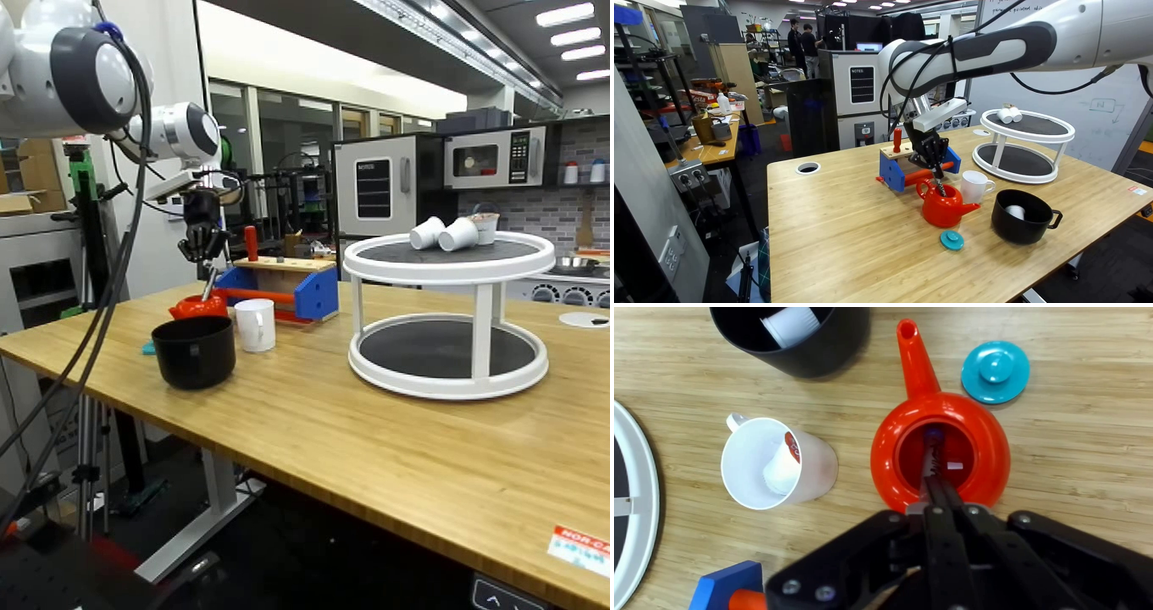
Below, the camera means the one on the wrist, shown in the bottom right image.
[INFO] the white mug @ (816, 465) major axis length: 9.7 cm
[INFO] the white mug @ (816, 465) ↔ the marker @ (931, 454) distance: 10.1 cm
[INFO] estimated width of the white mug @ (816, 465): 6.8 cm
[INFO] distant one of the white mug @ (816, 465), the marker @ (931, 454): the white mug
